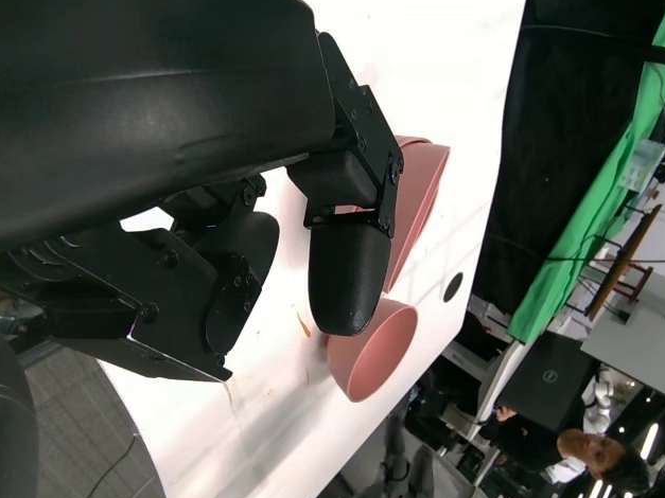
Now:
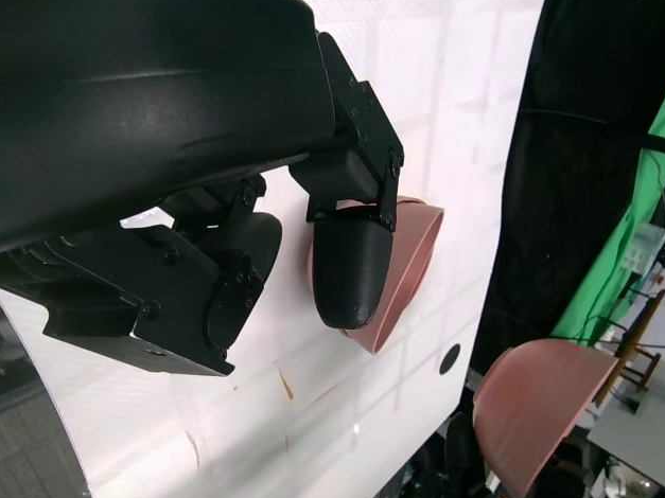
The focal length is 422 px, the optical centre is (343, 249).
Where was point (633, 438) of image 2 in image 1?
[623, 345]
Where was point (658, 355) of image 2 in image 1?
[650, 268]
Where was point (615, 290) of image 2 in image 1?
[612, 209]
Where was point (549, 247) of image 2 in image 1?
[548, 170]
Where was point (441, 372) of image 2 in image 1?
[445, 300]
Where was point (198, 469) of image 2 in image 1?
[231, 405]
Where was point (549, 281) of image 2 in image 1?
[548, 204]
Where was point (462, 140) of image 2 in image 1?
[463, 69]
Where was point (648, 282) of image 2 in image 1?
[644, 198]
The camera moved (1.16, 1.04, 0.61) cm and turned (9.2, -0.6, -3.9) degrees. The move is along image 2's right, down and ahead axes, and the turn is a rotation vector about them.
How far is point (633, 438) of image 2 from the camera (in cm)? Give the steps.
In image 1: (623, 345)
Lens distortion: small
Without the rotation = (623, 345) rotated by (-9.2, 0.6, 3.9) degrees = (635, 441)
Disparity in y = 441 - 438 = 3 px, too small to triangulate
Estimated depth ≈ 131.5 cm
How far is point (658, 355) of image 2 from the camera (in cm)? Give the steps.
In image 1: (650, 268)
Lens distortion: small
Without the rotation = (650, 268) rotated by (-9.2, 0.6, 3.9) degrees = (660, 359)
Disparity in y = 359 - 355 = 4 px, too small to triangulate
Estimated depth ≈ 114.3 cm
